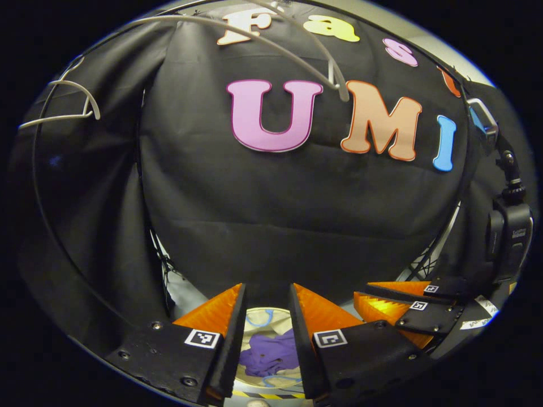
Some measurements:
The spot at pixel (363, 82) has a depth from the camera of 38.7 cm.
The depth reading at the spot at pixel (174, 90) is 44.0 cm.
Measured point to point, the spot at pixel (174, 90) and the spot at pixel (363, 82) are 62.1 cm apart.
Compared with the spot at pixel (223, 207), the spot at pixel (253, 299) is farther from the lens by 17.3 cm.
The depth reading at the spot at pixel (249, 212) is 57.5 cm.
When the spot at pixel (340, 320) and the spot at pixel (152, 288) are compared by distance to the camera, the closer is the spot at pixel (340, 320).
